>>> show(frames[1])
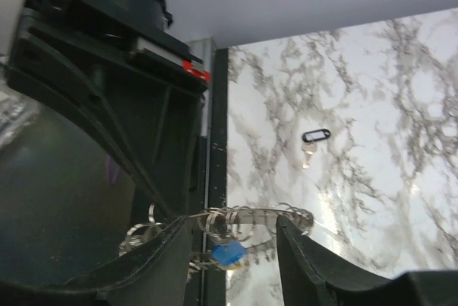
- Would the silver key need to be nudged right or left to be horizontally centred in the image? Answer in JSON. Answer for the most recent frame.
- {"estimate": "left"}
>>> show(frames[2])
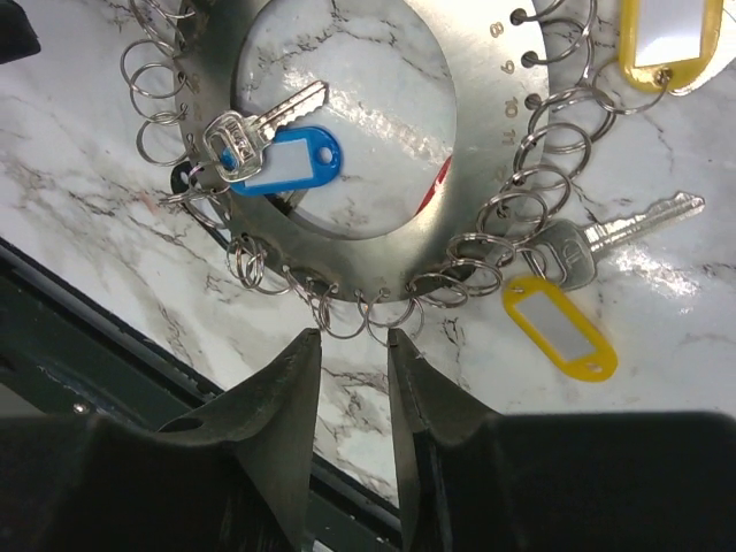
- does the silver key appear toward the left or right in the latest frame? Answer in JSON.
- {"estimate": "right"}
